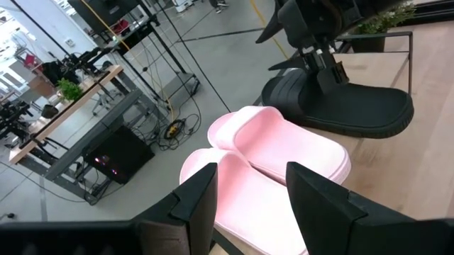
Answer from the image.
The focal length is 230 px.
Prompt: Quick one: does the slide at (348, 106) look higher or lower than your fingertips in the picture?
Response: higher

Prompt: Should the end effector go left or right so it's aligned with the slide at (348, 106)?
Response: right

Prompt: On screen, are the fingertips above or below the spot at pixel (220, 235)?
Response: above

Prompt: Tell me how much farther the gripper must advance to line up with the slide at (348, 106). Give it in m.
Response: approximately 0.213 m

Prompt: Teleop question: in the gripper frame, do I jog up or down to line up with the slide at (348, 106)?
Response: down

